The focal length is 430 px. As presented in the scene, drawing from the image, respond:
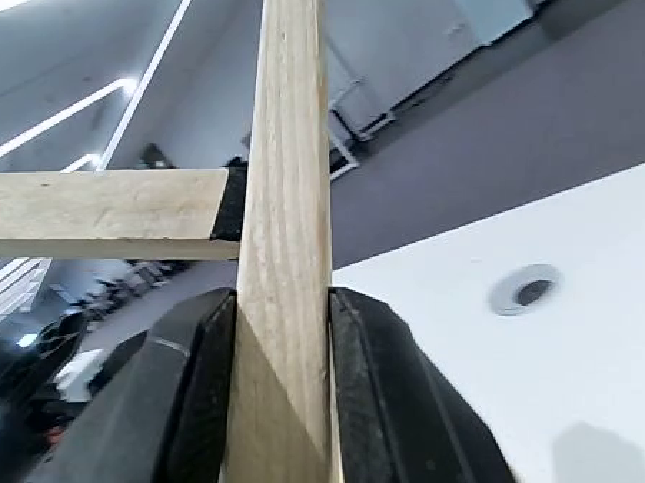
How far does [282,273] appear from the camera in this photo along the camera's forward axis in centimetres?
9.6

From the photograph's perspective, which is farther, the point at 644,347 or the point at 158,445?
the point at 644,347

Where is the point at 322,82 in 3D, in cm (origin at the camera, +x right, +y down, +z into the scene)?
(0.0, -4.5, 12.7)

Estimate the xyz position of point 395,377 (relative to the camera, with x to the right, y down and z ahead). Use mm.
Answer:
(11, 20, 63)

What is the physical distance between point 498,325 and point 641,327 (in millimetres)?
94

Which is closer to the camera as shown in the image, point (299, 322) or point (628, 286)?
point (299, 322)

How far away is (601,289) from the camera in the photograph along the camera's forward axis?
0.307 m

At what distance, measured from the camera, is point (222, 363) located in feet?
0.254

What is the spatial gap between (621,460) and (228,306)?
216mm

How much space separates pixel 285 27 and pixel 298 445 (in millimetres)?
118

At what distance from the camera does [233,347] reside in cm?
8.4

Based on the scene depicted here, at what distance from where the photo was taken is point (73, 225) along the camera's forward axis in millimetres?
127

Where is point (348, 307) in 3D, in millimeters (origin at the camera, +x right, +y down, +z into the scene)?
(5, 12, 81)

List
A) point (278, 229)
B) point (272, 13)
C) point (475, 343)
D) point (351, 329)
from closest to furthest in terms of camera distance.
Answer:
point (351, 329) → point (278, 229) → point (272, 13) → point (475, 343)

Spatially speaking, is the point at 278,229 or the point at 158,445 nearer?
the point at 158,445

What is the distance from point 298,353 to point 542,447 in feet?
0.704

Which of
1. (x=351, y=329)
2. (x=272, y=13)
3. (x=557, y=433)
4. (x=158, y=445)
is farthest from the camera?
(x=557, y=433)

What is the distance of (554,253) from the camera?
0.367 m

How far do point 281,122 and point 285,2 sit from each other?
0.045 metres

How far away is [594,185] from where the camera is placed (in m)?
0.406

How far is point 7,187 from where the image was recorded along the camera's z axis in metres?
0.133

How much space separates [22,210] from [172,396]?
0.105 m

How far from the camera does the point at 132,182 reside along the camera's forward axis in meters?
0.136
